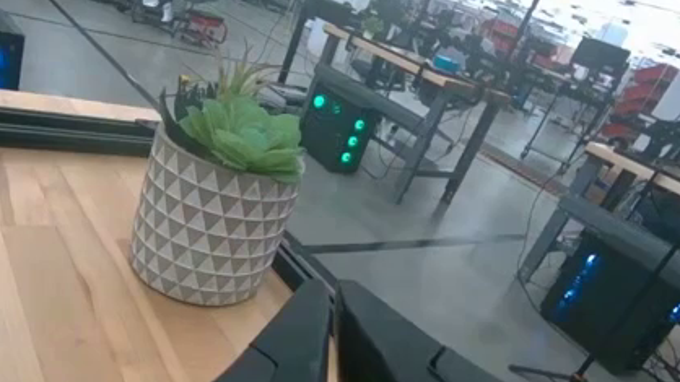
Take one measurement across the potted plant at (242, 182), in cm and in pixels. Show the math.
Actual span ~ 12.3 cm
Edges: (148, 162), (296, 194)
Span in pixels = sqrt((296 - 148)**2 + (194 - 162)**2) = 151 px
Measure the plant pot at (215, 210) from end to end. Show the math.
Actual span ~ 12.0 cm
Edges: (140, 201), (274, 253)
Span in pixels = sqrt((274 - 140)**2 + (253 - 201)**2) = 144 px
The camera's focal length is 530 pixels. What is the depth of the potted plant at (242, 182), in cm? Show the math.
Depth = focal length * actual span / span in pixels = 530 * 12.3 / 151 = 43.2 cm
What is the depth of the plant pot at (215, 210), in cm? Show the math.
Depth = focal length * actual span / span in pixels = 530 * 12.0 / 144 = 44.2 cm
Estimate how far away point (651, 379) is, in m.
2.66
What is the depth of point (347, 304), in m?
0.09
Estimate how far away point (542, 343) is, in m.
2.57
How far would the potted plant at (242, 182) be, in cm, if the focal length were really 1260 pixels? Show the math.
Depth = focal length * actual span / span in pixels = 1260 * 12.3 / 151 = 102.6 cm
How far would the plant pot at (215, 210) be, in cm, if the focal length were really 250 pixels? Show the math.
Depth = focal length * actual span / span in pixels = 250 * 12.0 / 144 = 20.8 cm
